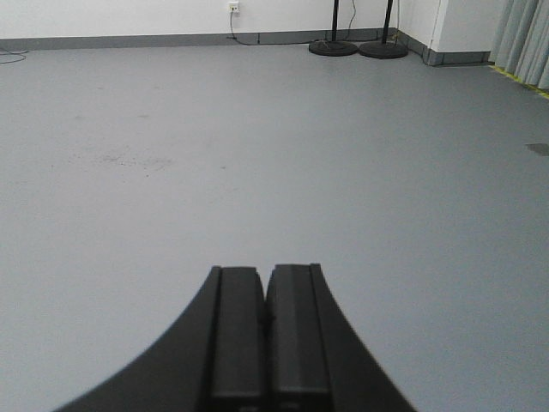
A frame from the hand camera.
From the camera, how far is the point at (278, 42)? Measure in feet. A rough figure will do. -> 12 ft.
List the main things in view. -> Grey floor, black gripper, two black stands, white wall, socket, cables, curtain
Depth estimate for the point at (174, 298), please. Measure in feet. A rough figure will do. -> 4 ft.
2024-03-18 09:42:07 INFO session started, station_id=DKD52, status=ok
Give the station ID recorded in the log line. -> The station ID is DKD52.
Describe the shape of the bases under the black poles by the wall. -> The bases are flat and round, like discs.
Need depth of the point at (477, 341) from the camera. Measure in feet. A rough figure will do. -> 4 ft.
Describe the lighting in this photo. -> Bright, even indoor lighting
The pale curtain at (525, 44) or the point at (72, 39), farther from camera? -> The point at (72, 39).
